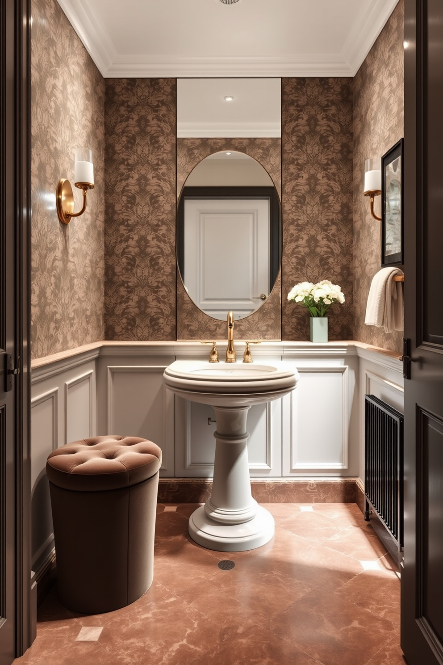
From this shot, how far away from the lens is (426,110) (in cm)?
134

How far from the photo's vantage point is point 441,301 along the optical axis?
1.26 metres

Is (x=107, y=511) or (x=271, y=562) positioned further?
(x=271, y=562)

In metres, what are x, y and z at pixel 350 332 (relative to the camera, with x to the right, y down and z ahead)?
(0.78, 0.00, 2.87)

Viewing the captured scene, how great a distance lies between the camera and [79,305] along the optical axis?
2395mm

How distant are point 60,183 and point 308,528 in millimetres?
2042

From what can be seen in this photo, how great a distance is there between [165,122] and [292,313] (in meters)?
1.36

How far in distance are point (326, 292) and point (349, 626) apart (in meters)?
1.58

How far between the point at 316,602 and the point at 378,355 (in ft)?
3.68

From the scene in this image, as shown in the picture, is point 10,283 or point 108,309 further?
point 108,309

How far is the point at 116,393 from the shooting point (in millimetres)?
2705

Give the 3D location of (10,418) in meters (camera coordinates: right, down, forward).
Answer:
(-0.64, 0.26, 1.43)

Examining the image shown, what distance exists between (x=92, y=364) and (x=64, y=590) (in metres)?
1.15

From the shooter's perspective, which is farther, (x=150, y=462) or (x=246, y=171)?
(x=246, y=171)

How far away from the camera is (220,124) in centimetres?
279

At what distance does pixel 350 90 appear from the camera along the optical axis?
2799 millimetres

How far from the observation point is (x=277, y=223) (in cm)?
280

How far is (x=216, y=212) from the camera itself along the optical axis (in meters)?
2.74

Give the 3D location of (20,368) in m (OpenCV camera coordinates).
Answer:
(-0.63, 0.11, 1.48)

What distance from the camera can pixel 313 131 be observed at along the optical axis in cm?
281

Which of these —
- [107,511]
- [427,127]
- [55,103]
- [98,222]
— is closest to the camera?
[427,127]

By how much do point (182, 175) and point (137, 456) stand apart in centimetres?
174

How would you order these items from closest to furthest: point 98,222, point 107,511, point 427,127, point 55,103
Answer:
point 427,127 → point 107,511 → point 55,103 → point 98,222
